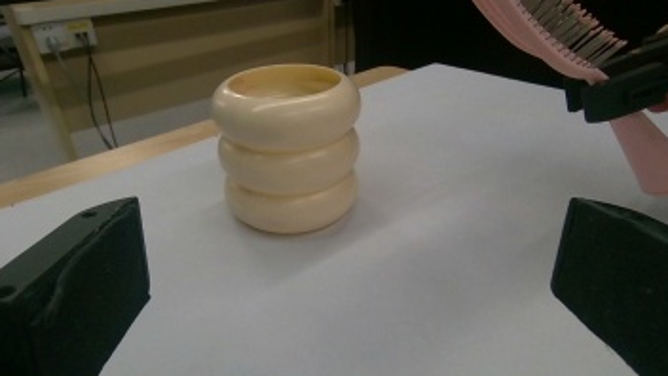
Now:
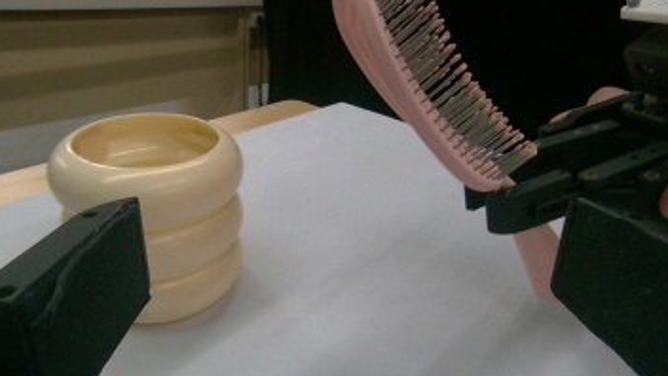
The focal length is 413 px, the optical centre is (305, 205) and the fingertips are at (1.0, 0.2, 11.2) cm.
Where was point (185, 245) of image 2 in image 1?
[312, 167]
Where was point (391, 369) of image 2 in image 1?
[494, 267]
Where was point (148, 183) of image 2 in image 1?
[286, 111]
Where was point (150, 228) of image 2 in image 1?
[284, 149]
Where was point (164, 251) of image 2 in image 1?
[294, 171]
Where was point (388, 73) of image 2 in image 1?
[499, 1]
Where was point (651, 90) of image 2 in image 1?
out of view
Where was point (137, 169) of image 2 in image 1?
[279, 100]
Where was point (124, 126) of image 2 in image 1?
[258, 77]
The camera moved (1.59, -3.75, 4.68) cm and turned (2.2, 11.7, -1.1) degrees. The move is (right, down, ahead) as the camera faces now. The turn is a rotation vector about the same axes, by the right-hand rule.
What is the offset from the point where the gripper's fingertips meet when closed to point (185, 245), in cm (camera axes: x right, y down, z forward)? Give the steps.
Same point in image 1: (312, 167)
Lens distortion: small
With the camera's turn undone = (312, 167) rotated by (-2.2, -11.7, 1.1) degrees = (227, 182)
Disparity in y = 182 - 245 = -63 px
Pixels from centre = 182 - 205 = -23 px
Depth = (focal length * move down - pixels from centre * move ahead) / disparity = (413 * (-3.75) - (-23) * 4.68) / (-63) = (-1548.75 - (-107.64)) / (-63) = -1441.11 / (-63) = 22.9 cm
Right of the camera = (x - centre x) * depth / focal length = (185 - 305) * 22.9 / 413 = -6.7 cm
Down from the camera = (y - centre y) * depth / focal length = (245 - 205) * 22.9 / 413 = 2.2 cm
Offset = (right, down, depth) - fingertips = (-6.7, 2.2, 22.9) - (1.0, 0.2, 11.2) = (-7.7, 2.0, 11.7) cm
If I closed now, would that point be between the fingertips? no
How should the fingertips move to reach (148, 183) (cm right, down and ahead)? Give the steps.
Same point in image 1: (286, 111)
Lens distortion: small
With the camera's turn undone = (286, 111) rotated by (-2.2, -11.7, 1.1) degrees = (202, 124)
Disparity in y = 124 - 183 = -59 px
Pixels from centre = 124 - 205 = -81 px
Depth = (focal length * move down - pixels from centre * move ahead) / disparity = (413 * (-3.75) - (-81) * 4.68) / (-59) = (-1548.75 - (-379.08)) / (-59) = -1169.67 / (-59) = 19.8 cm
Right of the camera = (x - centre x) * depth / focal length = (148 - 305) * 19.8 / 413 = -7.5 cm
Down from the camera = (y - centre y) * depth / focal length = (183 - 205) * 19.8 / 413 = -1.1 cm
Offset = (right, down, depth) - fingertips = (-7.5, -1.1, 19.8) - (1.0, 0.2, 11.2) = (-8.5, -1.3, 8.6) cm
If I closed now, would that point be between the fingertips? no
